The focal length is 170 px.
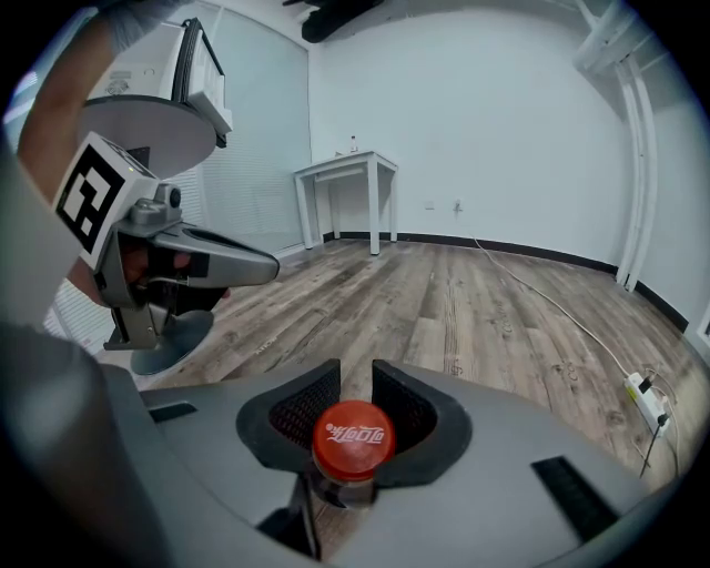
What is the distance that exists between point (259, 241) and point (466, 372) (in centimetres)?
142.8

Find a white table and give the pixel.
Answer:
(347, 168)

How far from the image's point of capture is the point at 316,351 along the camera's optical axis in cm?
41.5

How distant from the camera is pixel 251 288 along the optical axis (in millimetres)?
787

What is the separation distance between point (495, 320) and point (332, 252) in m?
1.175

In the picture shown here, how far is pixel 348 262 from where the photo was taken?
1099 millimetres

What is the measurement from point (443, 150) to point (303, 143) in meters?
1.242

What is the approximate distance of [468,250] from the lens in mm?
1226

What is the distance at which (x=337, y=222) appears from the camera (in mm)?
1853

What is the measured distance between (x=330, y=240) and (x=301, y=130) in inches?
45.84

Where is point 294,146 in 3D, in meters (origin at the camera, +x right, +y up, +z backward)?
(-0.556, 1.150, -1.227)

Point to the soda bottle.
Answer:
[352, 440]

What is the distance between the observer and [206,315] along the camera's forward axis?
0.541 meters

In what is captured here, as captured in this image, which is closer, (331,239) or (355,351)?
(355,351)

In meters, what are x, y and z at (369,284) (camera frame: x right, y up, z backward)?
(0.060, -0.040, -0.777)

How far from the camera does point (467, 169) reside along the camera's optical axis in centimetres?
107.2

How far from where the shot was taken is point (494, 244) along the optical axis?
1.177m

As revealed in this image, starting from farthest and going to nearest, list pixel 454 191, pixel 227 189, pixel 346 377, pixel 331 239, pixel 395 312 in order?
pixel 331 239
pixel 454 191
pixel 227 189
pixel 395 312
pixel 346 377

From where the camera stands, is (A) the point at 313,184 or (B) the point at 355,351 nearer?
(B) the point at 355,351
